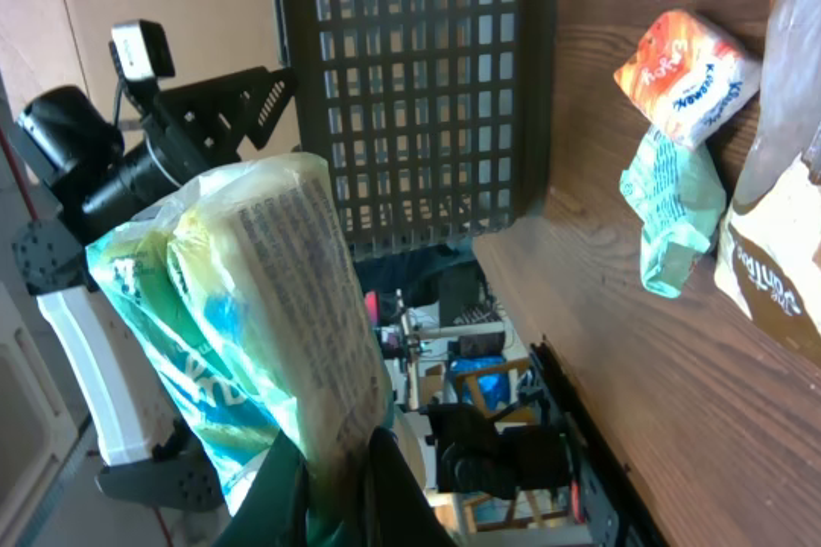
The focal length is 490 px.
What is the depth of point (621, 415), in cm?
44.0
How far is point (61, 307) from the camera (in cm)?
43.2
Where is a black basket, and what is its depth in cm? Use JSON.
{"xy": [424, 70], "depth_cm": 50.5}
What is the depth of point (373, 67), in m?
0.50
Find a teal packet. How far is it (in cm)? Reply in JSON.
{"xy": [671, 189], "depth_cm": 28.0}
